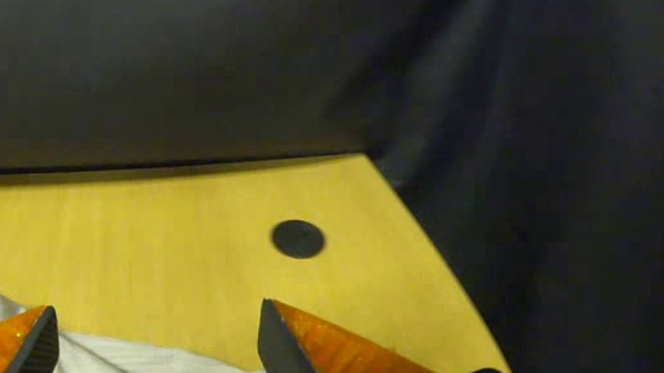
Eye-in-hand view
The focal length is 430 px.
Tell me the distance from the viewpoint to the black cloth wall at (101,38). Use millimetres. 308 millimetres
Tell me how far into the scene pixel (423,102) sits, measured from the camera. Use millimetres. 539 millimetres
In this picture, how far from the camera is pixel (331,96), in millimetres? 464 millimetres
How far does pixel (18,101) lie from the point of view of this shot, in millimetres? 306 millimetres
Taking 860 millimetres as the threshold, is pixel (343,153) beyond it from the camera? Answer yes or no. No
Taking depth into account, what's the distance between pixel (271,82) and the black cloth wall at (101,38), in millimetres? 180 millimetres
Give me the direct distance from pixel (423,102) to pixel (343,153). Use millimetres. 133 millimetres
